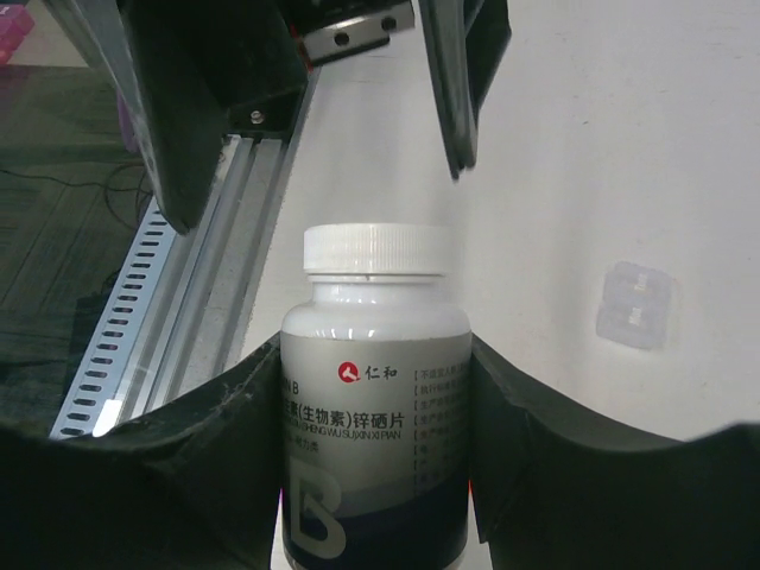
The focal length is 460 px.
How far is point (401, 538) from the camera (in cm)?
10.3
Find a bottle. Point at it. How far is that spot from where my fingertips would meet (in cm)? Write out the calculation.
Where the fingertips would meet: at (377, 343), depth ≈ 14.9 cm
Bottle: at (375, 350), depth ≈ 10.2 cm
Ahead = object depth - fingertip depth = 10.2 - 14.9 = -4.7 cm
Right of the fingertips ≈ 0.0 cm
Down from the fingertips ≈ -0.4 cm
Straight-line distance = √(ahead² + right² + down²) = √((-4.7)² + 0.0² + (-0.4)²) = 4.7 cm
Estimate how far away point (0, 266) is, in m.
0.410
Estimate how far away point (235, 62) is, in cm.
18.5
